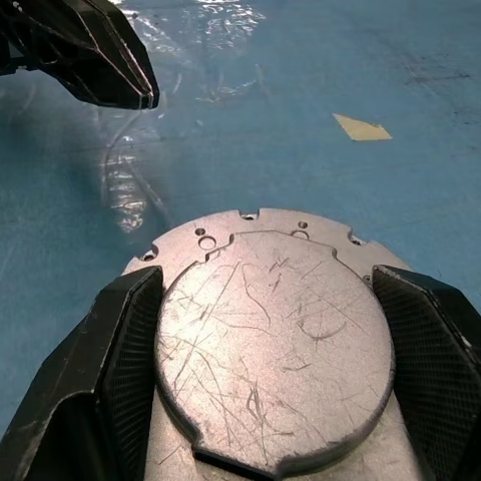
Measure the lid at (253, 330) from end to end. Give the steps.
Physical size ≈ 5.1 cm
Opposite edges: (203, 261), (342, 453)
Size in the image = √((342 - 203)² + (453 - 261)²) = 237 px
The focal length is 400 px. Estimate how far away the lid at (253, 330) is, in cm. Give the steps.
Distance = focal length × physical size / size in the image = 400 × 5.1 / 237 = 8.6 cm
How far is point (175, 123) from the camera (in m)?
0.23
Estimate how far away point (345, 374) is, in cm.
7.9
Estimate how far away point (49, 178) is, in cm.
19.3
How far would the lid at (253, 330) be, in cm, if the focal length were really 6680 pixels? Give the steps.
Distance = focal length × physical size / size in the image = 6680 × 5.1 / 237 = 143.7 cm
